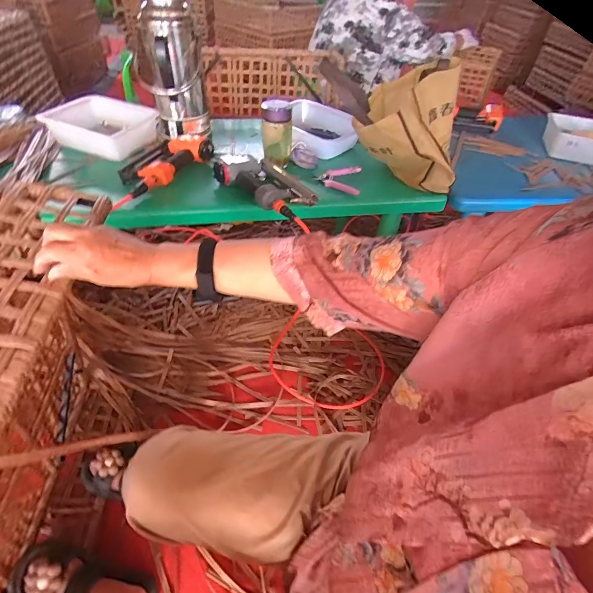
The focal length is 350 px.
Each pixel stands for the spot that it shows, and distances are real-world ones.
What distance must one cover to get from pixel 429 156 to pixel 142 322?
96.1cm

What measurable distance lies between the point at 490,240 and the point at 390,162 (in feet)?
2.468

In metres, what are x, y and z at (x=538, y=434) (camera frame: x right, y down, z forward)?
(0.123, 0.070, 0.177)

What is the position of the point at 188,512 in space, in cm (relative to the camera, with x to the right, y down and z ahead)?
(-12.3, 24.5, 39.6)

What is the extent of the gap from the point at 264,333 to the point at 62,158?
0.738 metres

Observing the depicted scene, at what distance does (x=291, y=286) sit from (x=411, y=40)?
1.965m

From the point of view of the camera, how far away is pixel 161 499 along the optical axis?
1.288 ft

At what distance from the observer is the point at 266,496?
0.416 m

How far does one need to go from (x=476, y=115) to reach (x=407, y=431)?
1.449 meters

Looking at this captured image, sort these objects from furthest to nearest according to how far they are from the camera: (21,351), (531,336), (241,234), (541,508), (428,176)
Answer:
1. (241,234)
2. (428,176)
3. (21,351)
4. (531,336)
5. (541,508)

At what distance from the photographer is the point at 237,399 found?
98.8cm

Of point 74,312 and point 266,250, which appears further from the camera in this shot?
point 74,312

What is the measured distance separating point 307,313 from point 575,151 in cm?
124.0

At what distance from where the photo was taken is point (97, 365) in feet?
3.049

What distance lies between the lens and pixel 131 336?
1014 millimetres

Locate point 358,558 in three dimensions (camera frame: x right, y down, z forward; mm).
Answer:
(52, 222, 295)

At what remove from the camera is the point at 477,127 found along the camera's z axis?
130.1cm

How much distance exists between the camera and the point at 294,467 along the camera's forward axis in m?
0.434

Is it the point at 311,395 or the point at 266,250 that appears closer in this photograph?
the point at 266,250

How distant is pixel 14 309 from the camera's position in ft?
1.266

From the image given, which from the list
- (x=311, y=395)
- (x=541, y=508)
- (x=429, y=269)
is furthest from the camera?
(x=311, y=395)

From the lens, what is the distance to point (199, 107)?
103.4cm

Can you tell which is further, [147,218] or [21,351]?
[147,218]
